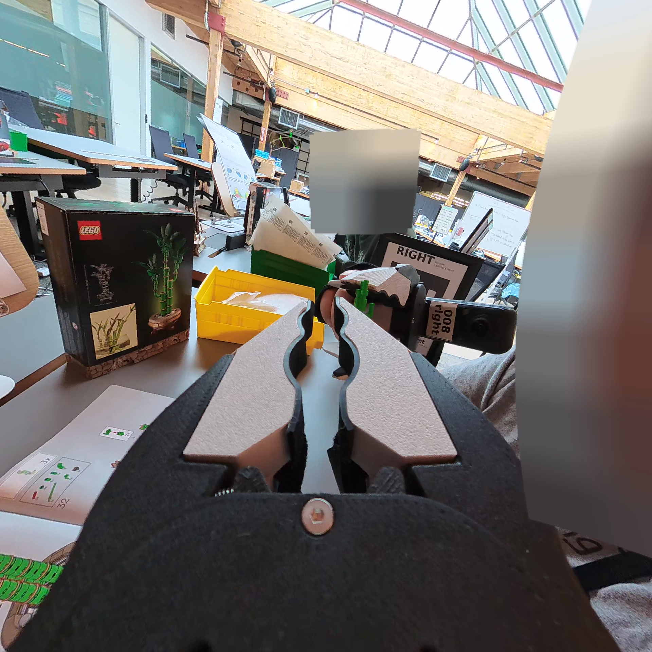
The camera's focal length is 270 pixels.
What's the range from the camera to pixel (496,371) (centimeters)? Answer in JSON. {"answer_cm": 39.2}
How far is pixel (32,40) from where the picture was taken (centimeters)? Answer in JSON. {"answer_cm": 344.4}
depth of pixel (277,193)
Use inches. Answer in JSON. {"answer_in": 54.3}
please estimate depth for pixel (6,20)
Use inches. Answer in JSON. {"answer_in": 124.4}
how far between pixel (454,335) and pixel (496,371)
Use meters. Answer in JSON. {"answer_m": 0.171}
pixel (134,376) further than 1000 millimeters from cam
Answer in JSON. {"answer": false}
